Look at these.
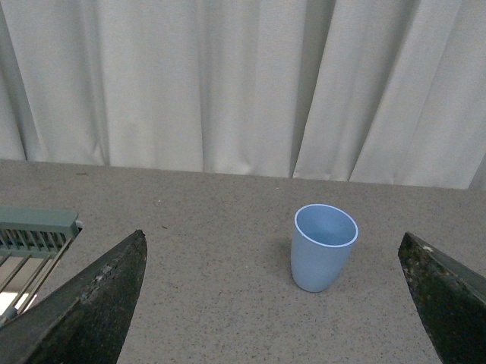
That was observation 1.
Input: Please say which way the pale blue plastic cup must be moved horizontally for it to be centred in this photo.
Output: left
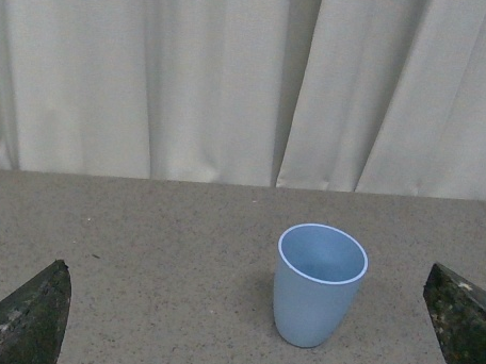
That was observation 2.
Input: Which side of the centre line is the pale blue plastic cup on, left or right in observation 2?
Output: right
